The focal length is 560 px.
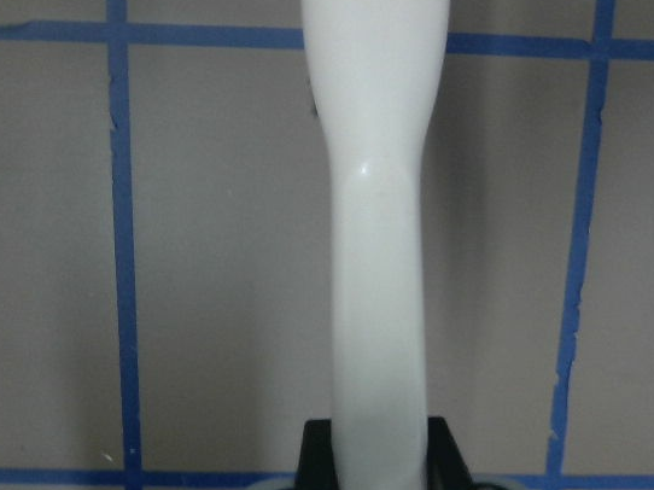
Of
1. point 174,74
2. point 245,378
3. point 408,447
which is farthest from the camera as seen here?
point 245,378

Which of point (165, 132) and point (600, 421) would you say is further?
point (600, 421)

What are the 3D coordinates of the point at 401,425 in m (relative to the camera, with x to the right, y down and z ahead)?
(0.017, 0.042, 0.131)

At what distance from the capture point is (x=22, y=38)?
27.5 cm

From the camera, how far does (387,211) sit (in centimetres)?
13.4

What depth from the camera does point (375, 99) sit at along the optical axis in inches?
5.32

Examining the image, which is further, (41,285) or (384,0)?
(41,285)

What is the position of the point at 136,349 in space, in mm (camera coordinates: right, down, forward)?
(-103, 56, 303)

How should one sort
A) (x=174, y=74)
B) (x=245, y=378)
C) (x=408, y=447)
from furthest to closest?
(x=245, y=378) → (x=174, y=74) → (x=408, y=447)

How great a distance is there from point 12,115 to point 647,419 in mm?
378

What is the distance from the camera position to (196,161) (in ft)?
0.941

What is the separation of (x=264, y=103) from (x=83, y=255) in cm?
12.3

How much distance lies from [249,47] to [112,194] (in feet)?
0.334

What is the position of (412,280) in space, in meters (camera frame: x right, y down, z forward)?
(0.020, 0.009, 0.134)

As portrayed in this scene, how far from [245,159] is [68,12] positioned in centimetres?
11.0

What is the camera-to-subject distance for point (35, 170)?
0.939ft

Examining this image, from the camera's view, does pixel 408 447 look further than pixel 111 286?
No

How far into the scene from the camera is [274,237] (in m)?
0.294

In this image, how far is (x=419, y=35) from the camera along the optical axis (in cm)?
13.4

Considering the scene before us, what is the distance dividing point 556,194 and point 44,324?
28.0 centimetres

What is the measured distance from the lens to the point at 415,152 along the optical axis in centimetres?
13.7

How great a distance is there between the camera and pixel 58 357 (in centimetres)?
30.3

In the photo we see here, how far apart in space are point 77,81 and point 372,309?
221mm
